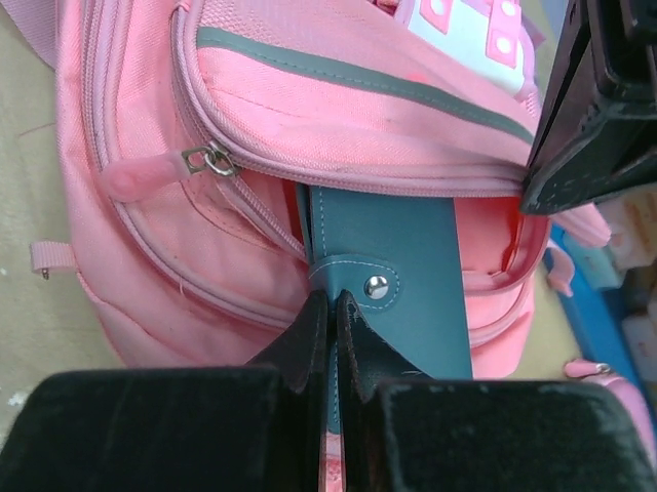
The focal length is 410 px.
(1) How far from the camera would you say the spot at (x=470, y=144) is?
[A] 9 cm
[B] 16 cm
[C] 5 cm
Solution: [B]
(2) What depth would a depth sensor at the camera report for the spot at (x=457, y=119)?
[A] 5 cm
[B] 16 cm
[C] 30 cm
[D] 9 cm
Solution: [B]
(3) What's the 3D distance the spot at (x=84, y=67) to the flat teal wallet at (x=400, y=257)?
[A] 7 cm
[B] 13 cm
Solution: [B]
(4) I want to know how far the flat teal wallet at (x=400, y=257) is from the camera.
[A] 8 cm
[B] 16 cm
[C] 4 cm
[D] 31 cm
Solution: [B]
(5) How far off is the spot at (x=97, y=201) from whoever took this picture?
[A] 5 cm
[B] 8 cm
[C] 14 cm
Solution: [C]
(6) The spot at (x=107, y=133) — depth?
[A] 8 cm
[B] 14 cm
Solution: [B]
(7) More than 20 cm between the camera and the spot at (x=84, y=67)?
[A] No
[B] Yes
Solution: [A]
